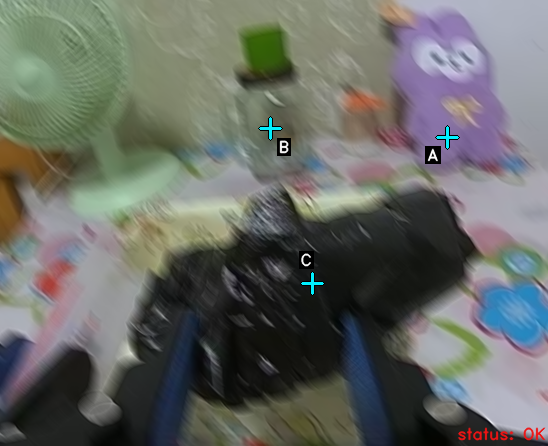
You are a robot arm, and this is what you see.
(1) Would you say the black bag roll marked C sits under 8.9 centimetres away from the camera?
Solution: no
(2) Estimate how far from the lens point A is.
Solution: 52.5 centimetres
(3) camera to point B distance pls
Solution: 54.6 centimetres
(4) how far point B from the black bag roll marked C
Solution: 45.1 centimetres
